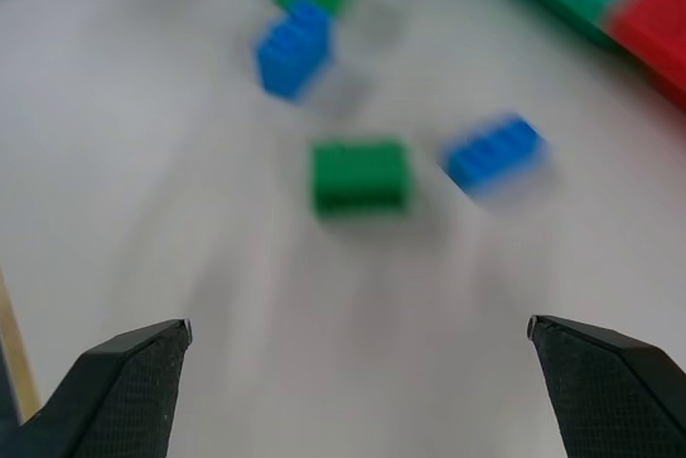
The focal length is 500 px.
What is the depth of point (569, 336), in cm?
9.0
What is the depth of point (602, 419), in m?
0.078
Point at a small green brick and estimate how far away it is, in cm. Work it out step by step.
Pixel: (361, 177)
Opposite edges: (311, 179), (411, 174)
Size in the image = sqrt((411 - 311)^2 + (179 - 174)^2) = 100 px
Physical size ≈ 3.3 cm
Depth = focal length * physical size / size in the image = 500 * 3.3 / 100 = 16.5 cm
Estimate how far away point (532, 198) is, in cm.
17.8
